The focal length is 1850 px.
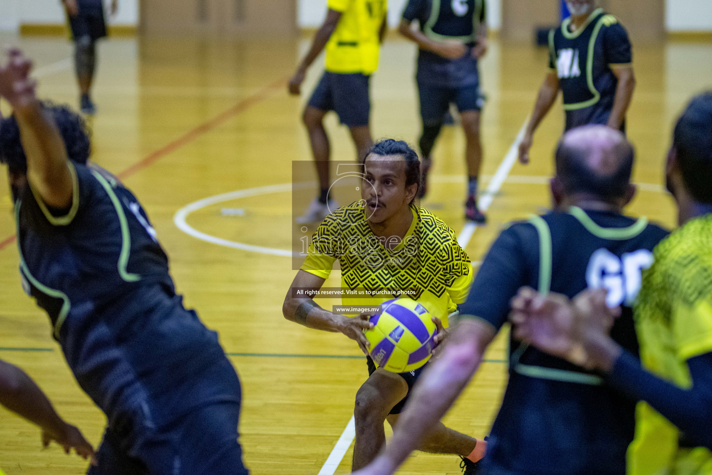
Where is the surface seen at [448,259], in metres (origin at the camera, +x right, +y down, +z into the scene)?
(0.34, 0.08, 6.85)

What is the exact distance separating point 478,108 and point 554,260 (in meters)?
11.3

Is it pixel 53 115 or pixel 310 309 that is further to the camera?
pixel 310 309

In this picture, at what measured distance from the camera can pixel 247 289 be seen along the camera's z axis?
1256cm

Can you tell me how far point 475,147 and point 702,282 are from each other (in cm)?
1168

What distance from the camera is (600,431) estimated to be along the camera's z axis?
169 inches

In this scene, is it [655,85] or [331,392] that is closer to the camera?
[331,392]

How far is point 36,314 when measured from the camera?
11.6 meters

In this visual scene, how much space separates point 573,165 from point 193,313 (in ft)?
5.28

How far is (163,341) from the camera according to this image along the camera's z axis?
17.0ft

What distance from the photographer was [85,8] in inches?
995

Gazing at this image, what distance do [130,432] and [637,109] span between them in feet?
70.7

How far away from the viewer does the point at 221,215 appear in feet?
53.4

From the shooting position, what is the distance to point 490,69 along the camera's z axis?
34594mm

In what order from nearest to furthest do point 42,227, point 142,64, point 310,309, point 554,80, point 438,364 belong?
point 438,364 → point 42,227 → point 310,309 → point 554,80 → point 142,64

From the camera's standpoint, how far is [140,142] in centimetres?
2234

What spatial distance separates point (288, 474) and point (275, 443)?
602mm

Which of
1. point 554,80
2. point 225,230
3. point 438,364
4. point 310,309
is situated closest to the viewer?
point 438,364

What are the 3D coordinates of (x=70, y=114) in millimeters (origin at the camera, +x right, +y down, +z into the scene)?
(-820, -352, 5316)

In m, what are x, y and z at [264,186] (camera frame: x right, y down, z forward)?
(-0.91, -0.51, 18.33)

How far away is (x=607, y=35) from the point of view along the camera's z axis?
12.2m

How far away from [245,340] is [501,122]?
14.7 meters

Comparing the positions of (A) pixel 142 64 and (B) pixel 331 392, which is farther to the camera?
(A) pixel 142 64
